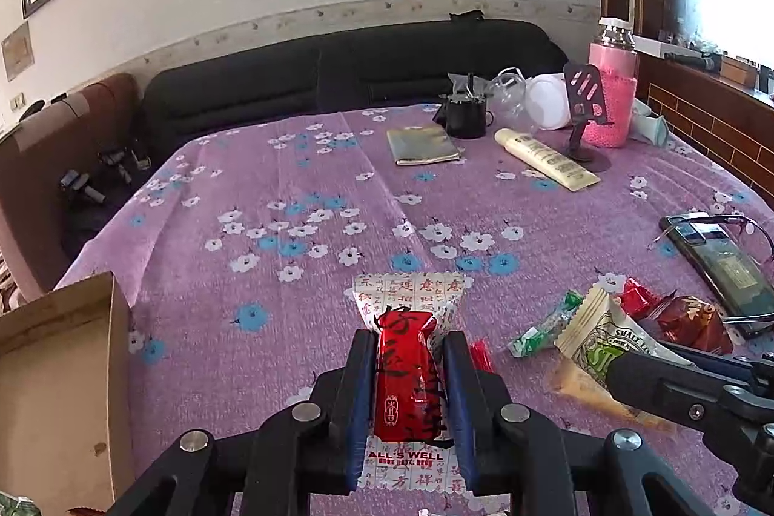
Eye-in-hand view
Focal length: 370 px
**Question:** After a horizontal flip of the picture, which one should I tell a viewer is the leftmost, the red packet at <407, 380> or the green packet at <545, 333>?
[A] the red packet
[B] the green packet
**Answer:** [B]

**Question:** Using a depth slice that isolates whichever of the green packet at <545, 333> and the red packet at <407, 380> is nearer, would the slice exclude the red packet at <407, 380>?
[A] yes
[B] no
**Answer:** [B]

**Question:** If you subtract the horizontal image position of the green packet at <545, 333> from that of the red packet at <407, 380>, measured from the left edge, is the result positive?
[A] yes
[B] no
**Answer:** [B]

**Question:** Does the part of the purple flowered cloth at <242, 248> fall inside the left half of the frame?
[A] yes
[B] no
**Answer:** [A]

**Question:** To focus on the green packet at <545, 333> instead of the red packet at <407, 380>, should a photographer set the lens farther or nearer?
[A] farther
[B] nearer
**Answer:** [A]

